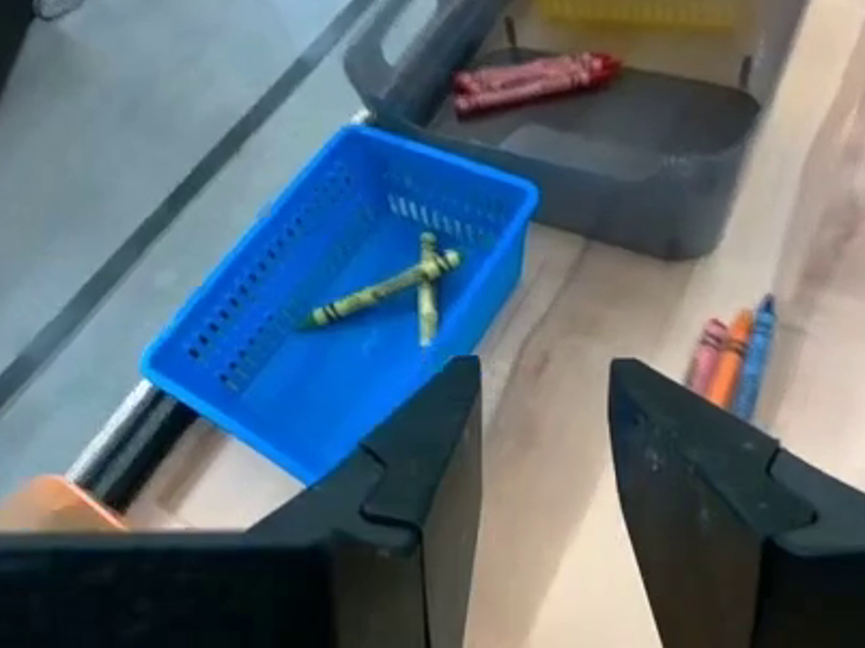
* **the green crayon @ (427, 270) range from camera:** 13.3 inches.
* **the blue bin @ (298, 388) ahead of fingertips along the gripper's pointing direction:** 7.7 inches.
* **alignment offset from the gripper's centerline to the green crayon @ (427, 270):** 1.5 inches left and 2.4 inches down.
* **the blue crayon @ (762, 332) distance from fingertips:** 8.6 inches.
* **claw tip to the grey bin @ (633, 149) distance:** 11.3 inches.
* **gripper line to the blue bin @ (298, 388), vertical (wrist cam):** 4.4 inches down.
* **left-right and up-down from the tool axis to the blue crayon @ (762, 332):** 4.3 inches right and 2.9 inches down.
